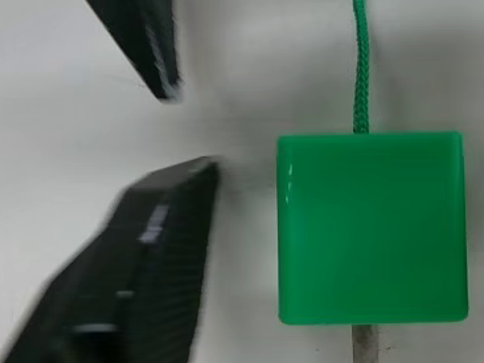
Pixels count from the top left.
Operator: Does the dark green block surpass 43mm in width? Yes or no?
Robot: No.
